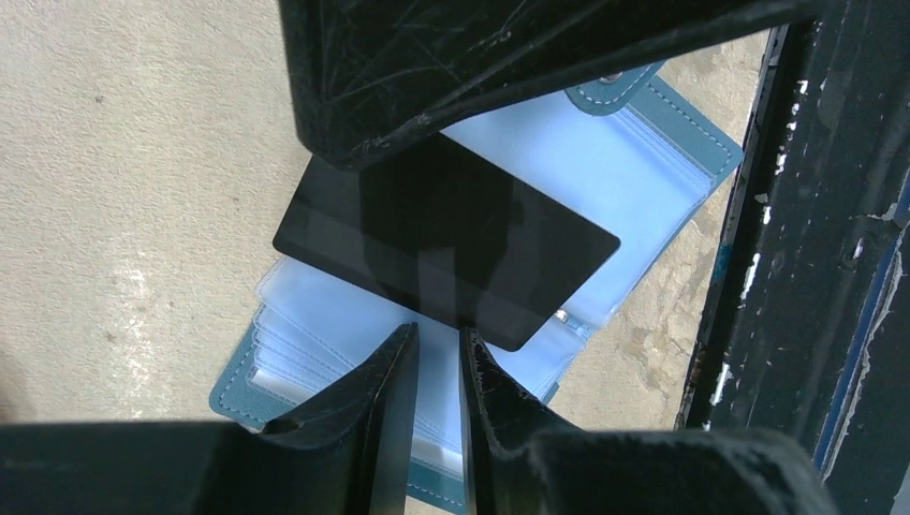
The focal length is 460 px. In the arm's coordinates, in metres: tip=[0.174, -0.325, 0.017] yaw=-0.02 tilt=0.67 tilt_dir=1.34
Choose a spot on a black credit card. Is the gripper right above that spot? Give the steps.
Black credit card: pixel (427, 227)
Going straight down, the gripper lands at: (436, 333)
Offset right in the image ≈ -0.004 m
Offset up in the image ≈ 0.036 m
Image right, in the arm's axes = (cos(yaw), sin(yaw)) = (cos(-0.02), sin(-0.02)) = (1.000, -0.020)
Image up, in the arm's axes = (-sin(yaw), cos(yaw)) = (0.020, 1.000)
Move = offset right × image right + offset up × image up = -0.004 × (1.000, -0.020) + 0.036 × (0.020, 1.000) = (-0.003, 0.036) m
New position = tip + move = (0.174, -0.325) + (-0.003, 0.036) = (0.171, -0.289) m
Length of the move = √((-0.003)² + 0.036²) = 0.036 m
Lined up (within 0.02 m)? 0.036 ≥ 0.02, so no
